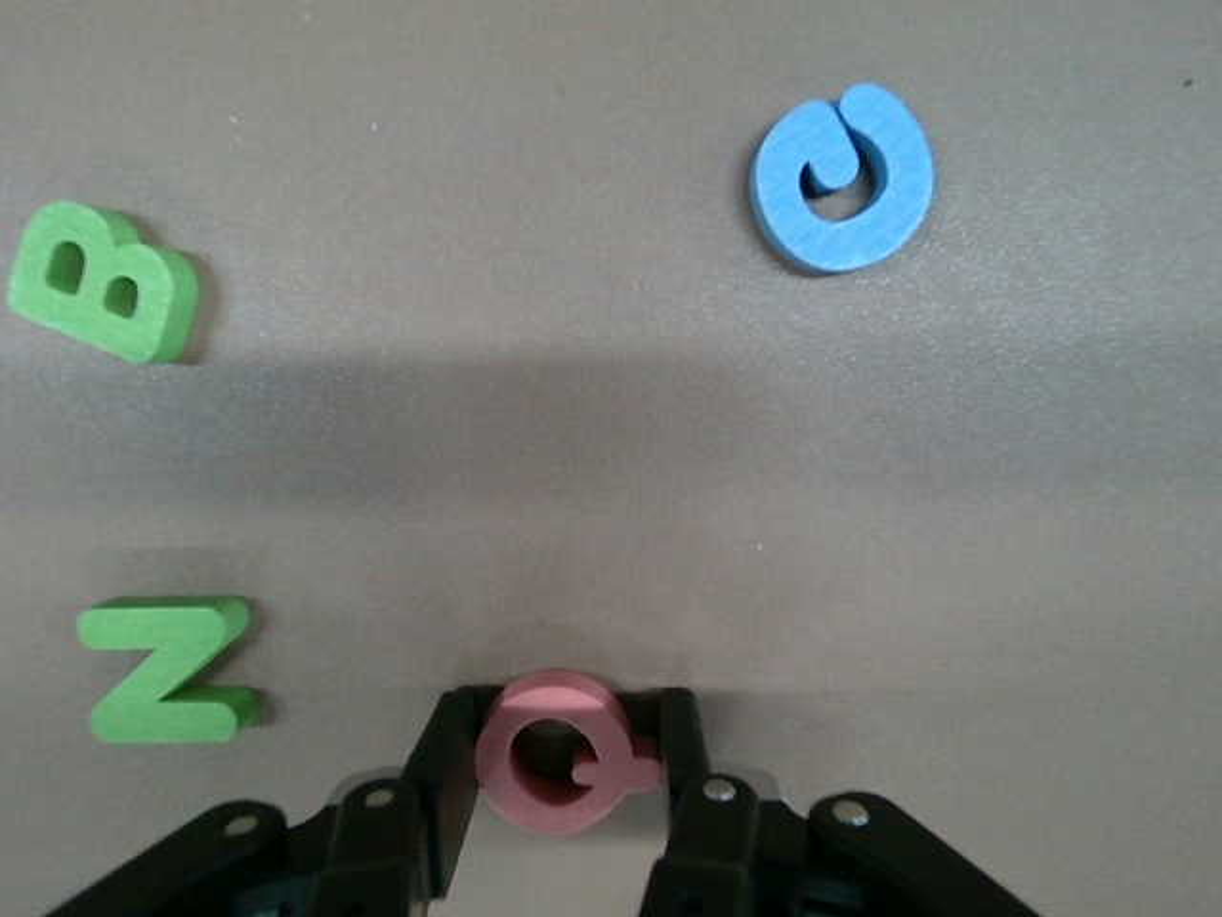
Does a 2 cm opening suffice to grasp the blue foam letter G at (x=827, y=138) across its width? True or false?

False.

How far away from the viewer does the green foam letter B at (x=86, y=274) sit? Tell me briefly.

Looks like 14 cm.

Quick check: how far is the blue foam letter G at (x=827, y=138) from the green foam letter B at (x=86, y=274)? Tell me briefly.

I get 14 cm.

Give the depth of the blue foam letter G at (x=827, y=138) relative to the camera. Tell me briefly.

Its depth is about 13 cm.

